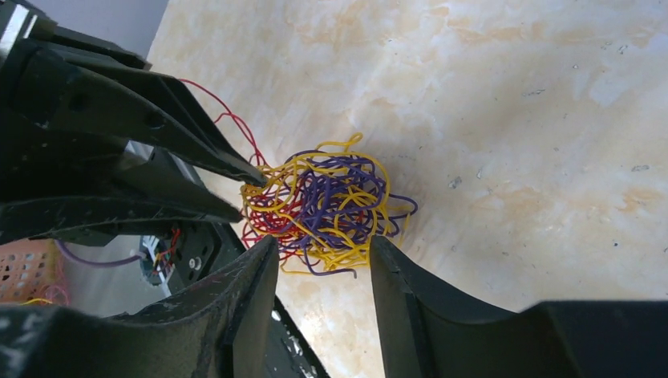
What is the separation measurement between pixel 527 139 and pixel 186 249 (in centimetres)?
33.7

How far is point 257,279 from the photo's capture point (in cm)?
10.4

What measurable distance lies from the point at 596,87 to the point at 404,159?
0.11 metres

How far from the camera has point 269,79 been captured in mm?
337

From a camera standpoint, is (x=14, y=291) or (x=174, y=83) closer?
(x=174, y=83)

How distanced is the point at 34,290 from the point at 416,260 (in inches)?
30.45

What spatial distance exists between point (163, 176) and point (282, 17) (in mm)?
215

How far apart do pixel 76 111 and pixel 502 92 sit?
8.05 inches

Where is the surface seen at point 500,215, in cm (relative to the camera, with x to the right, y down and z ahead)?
(9.3, 1.5, 19.2)

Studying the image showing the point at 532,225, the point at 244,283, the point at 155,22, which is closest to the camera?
the point at 244,283

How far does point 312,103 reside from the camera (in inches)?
11.66

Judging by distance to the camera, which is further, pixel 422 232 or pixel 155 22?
pixel 155 22

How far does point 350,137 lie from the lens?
0.27m

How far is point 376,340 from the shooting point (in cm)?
23.1

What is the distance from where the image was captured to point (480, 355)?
4.9 centimetres

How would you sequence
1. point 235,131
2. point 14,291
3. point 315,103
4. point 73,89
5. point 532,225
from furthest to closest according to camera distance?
point 14,291, point 235,131, point 315,103, point 532,225, point 73,89

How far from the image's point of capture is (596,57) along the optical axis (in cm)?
17.3

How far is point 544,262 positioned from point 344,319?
137 mm

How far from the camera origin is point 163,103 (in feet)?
0.59

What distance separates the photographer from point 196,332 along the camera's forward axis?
0.06 metres

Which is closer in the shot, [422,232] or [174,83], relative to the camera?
[174,83]

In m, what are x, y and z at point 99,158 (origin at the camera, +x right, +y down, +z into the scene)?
(-0.118, -0.015, 0.173)

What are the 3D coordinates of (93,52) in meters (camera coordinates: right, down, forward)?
(-0.101, -0.057, 0.145)
